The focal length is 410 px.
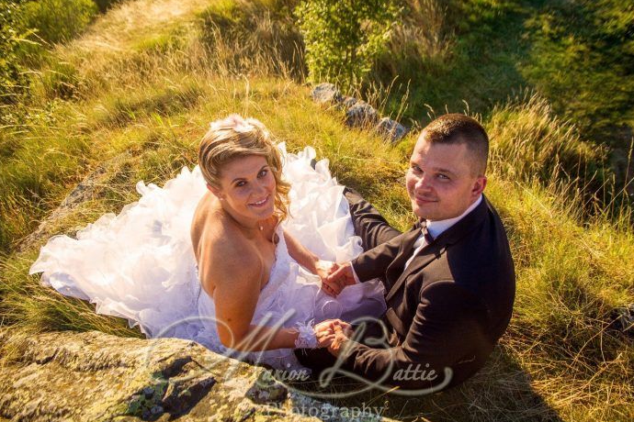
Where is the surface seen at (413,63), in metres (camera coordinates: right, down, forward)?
(2.07, -3.18, 8.92)

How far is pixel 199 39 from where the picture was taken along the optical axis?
31.3 feet

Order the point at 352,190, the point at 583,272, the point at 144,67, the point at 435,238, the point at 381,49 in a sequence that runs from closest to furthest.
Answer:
the point at 435,238 < the point at 583,272 < the point at 352,190 < the point at 381,49 < the point at 144,67

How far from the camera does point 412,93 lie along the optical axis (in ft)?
28.3

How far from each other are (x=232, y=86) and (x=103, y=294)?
439 centimetres

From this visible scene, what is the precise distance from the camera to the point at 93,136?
624cm

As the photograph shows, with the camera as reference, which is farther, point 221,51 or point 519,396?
point 221,51

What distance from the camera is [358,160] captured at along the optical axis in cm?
523

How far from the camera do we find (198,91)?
22.7 ft

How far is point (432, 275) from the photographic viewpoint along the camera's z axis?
2548 millimetres

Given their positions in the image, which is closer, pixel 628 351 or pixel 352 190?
pixel 628 351

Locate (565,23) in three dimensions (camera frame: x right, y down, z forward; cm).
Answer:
(520, -393, 865)

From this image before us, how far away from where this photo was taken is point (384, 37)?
22.6ft

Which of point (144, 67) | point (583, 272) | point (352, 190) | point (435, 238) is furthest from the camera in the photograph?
point (144, 67)

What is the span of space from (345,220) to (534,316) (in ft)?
5.93

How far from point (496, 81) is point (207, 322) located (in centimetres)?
787

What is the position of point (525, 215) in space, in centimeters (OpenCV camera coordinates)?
(221, 4, 439)

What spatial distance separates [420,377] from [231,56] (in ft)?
26.4

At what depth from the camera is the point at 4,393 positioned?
96.2 inches

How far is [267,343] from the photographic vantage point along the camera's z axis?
117 inches

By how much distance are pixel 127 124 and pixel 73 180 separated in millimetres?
1370

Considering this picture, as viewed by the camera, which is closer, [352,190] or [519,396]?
[519,396]

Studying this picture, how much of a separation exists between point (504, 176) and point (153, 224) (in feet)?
15.1
